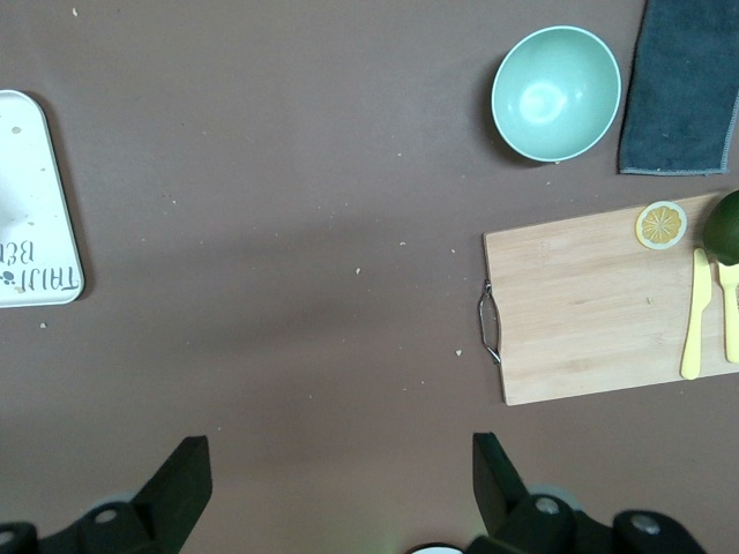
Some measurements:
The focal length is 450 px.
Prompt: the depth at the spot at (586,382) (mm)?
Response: roughly 586 mm

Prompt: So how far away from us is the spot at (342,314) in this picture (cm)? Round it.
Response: roughly 59 cm

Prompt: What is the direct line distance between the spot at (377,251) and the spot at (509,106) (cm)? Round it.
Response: roughly 23 cm

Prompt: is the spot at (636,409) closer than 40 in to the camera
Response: yep

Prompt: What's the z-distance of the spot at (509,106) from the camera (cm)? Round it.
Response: roughly 50 cm

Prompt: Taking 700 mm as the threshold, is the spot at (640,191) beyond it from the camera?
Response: nope

